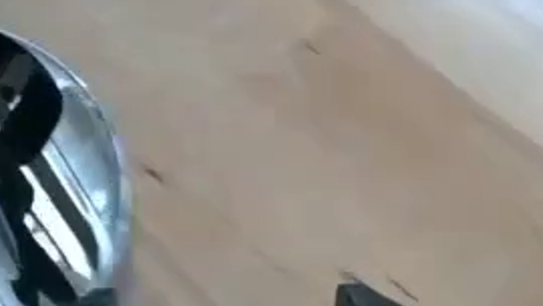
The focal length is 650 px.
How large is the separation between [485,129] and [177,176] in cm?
8.3

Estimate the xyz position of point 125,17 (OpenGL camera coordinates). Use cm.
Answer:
(-4.2, 3.9, -18.7)

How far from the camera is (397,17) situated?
204mm

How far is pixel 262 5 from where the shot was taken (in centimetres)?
19.8

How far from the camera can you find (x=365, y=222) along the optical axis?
0.160 metres

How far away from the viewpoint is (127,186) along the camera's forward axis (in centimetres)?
15.4

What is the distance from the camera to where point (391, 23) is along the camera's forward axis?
20.2 centimetres

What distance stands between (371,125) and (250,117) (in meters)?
0.032

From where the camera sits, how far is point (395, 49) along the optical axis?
196 mm

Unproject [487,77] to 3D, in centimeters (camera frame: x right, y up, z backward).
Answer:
(5.9, 2.0, -19.4)

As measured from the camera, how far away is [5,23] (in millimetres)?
179

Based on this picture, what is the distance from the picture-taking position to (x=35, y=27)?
18.0cm

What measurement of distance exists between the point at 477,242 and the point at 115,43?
4.22 inches

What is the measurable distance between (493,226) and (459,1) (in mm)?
79

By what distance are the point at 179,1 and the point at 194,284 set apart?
0.297ft

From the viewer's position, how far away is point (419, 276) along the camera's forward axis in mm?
153

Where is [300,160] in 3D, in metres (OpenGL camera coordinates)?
(0.007, -0.002, -0.168)

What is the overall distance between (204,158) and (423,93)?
0.212ft
